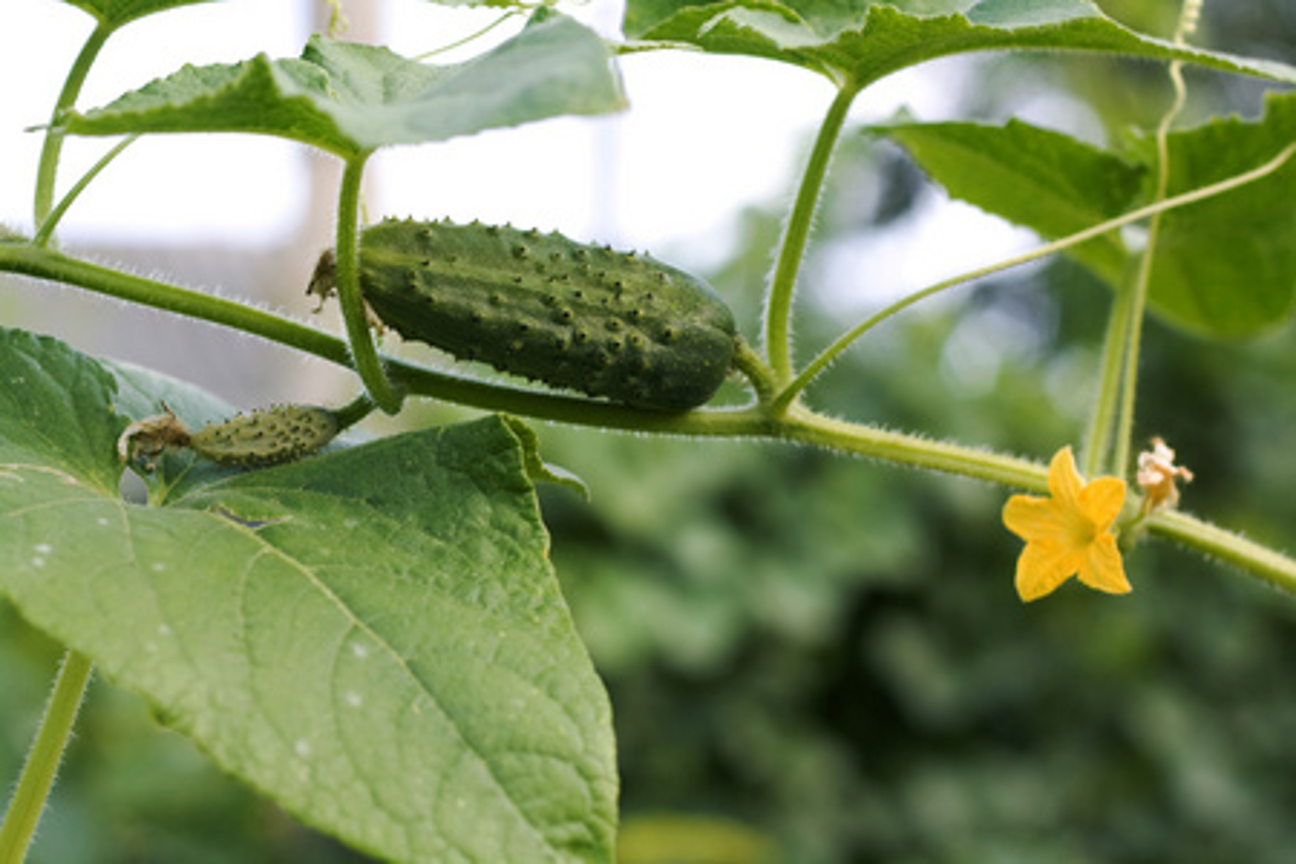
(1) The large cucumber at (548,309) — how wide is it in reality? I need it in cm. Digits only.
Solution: 4
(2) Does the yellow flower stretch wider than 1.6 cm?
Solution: Yes.
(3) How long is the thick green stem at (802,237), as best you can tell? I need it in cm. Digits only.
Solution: 8
